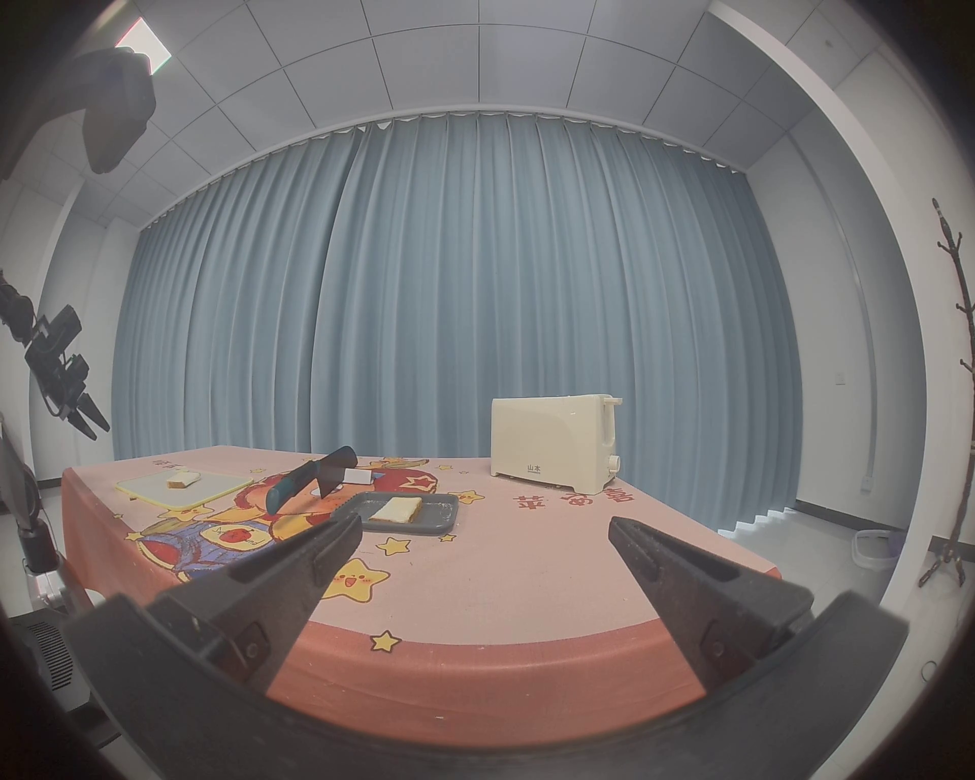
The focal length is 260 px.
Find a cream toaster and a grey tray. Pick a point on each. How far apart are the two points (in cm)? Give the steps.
Cream toaster: at (560, 440), depth ≈ 42.6 cm
Grey tray: at (428, 526), depth ≈ 28.1 cm
Offset in the image plane ≈ 20.4 cm
Depth offset = 42.6 - 28.1 = 14.5 cm
Straight-line distance = √(offset in the image plane² + depth offset²) = √(20.4² + 14.5²) = 25.0 cm
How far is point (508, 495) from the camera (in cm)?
41.2
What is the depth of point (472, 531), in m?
0.290
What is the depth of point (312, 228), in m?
1.234
